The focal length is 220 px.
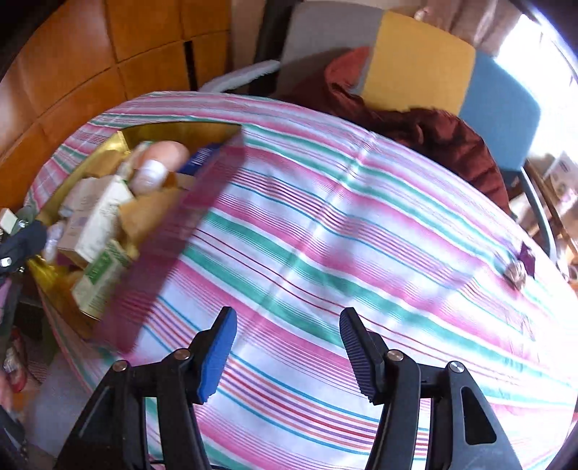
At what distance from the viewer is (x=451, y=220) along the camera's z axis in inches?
9.79

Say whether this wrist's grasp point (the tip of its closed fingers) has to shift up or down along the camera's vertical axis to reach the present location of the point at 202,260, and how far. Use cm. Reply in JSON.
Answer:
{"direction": "up", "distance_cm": 2.9}

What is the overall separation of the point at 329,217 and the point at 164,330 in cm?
19.3

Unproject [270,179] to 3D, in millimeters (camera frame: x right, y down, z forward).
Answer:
(-19, -87, 253)

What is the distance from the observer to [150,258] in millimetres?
141

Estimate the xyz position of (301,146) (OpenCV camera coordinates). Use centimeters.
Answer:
(2.0, -15.2, 29.4)

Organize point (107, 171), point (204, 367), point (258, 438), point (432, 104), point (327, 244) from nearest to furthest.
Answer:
point (204, 367), point (258, 438), point (327, 244), point (107, 171), point (432, 104)

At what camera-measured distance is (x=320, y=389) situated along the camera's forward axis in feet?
0.469

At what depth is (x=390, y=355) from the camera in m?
0.072

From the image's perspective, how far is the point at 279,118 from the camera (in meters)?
0.342

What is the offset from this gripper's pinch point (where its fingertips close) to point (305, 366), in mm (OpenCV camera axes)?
(12, 50, 24)

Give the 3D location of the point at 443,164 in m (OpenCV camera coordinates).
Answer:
(0.392, -0.222, 0.423)

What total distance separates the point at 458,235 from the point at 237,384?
31.1 centimetres

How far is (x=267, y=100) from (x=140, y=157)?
0.972 feet

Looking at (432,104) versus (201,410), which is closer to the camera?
(201,410)

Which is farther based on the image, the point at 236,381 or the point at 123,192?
the point at 123,192

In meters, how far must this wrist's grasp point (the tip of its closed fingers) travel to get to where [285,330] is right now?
0.046

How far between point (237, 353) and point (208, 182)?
5.93 inches

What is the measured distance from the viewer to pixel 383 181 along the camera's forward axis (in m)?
0.270

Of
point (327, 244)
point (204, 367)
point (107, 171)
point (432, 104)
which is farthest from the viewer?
point (432, 104)

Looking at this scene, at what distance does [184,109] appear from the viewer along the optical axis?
38.6cm

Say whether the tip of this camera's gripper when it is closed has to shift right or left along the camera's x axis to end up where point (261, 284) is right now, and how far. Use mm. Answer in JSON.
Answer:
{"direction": "left", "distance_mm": 23}

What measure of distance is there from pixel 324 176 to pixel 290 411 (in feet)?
0.822

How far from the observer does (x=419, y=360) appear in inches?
6.12

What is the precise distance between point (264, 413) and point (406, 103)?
37.39 inches

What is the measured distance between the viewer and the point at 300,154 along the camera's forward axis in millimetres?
284

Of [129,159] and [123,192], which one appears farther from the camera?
[129,159]
